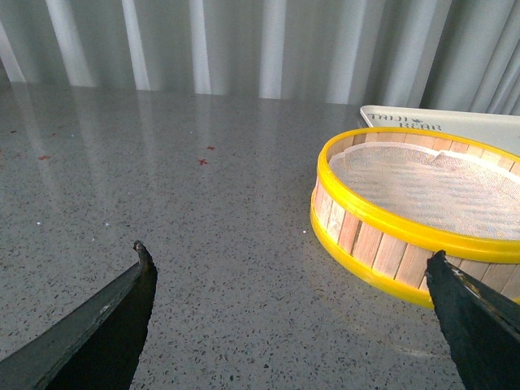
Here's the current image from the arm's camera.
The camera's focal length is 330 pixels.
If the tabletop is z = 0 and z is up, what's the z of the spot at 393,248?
4.1 cm

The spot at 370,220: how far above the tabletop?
5.6 cm

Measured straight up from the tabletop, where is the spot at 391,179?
3.0 cm

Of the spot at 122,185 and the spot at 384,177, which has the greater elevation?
the spot at 384,177

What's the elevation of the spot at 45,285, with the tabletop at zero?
0.0 cm

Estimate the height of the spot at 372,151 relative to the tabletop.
4.3 cm

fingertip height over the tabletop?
11.7 cm

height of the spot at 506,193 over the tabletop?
3.3 cm

